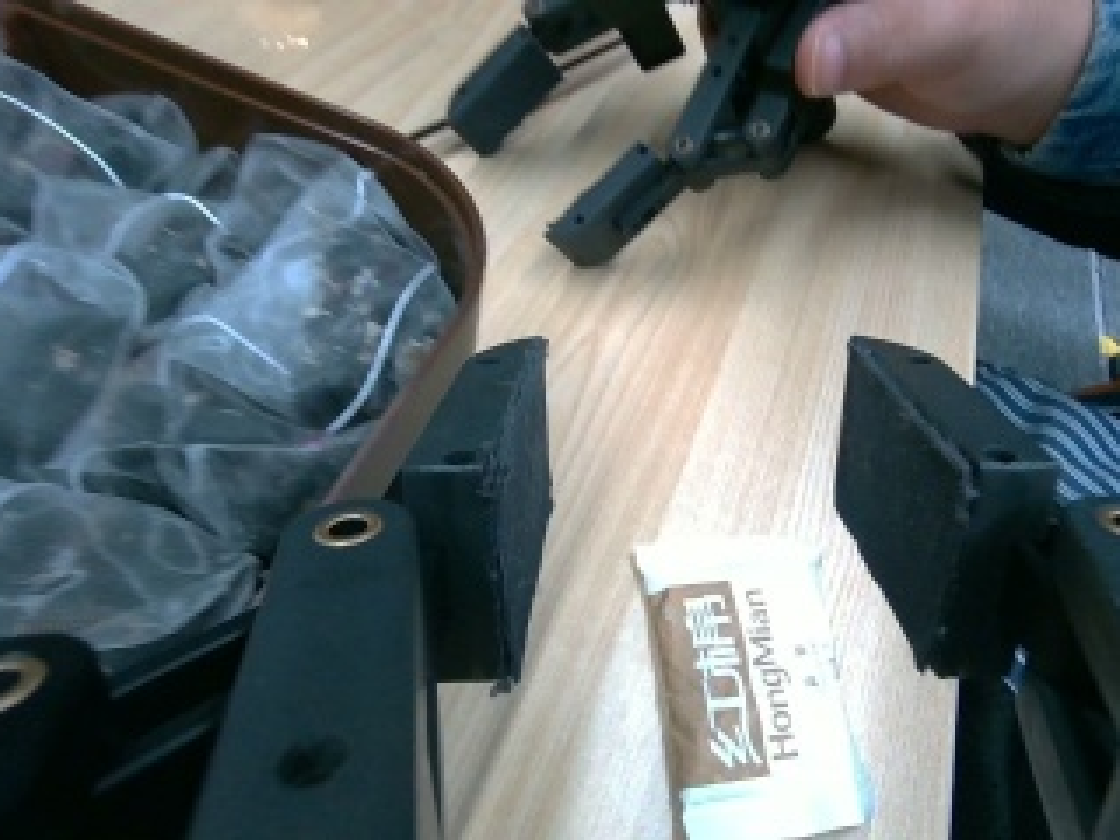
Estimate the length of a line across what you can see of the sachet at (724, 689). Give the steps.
Actual size: about 4.1 cm
Edges: (661, 701), (834, 671)
Size in the image = sqrt((834 - 661)^2 + (701 - 671)^2) = 176 px
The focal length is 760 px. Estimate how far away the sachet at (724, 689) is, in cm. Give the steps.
Distance from the camera = focal length * actual size / size in the image = 760 * 4.1 / 176 = 17.7 cm
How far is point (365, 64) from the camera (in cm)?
28.7
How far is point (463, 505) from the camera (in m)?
0.077
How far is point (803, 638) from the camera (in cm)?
17.9
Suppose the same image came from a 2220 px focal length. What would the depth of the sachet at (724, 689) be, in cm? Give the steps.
Distance from the camera = focal length * actual size / size in the image = 2220 * 4.1 / 176 = 51.7 cm
